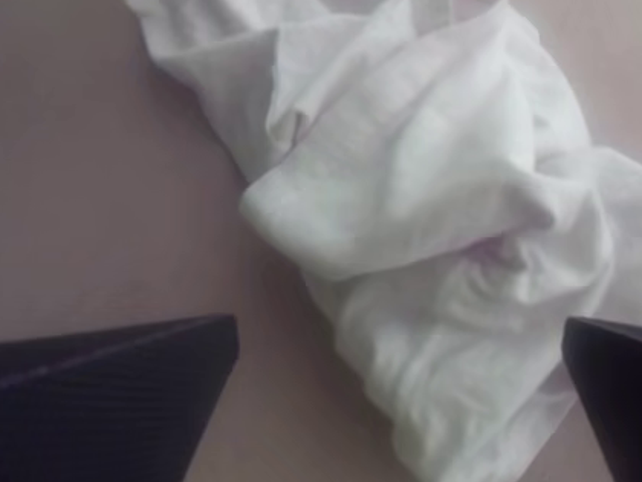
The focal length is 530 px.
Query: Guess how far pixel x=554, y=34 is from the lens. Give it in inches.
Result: It's roughly 8.9 inches from the lens.
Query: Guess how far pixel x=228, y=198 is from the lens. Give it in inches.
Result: It's roughly 10.8 inches from the lens.
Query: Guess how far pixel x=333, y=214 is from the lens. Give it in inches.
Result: It's roughly 6.7 inches from the lens.
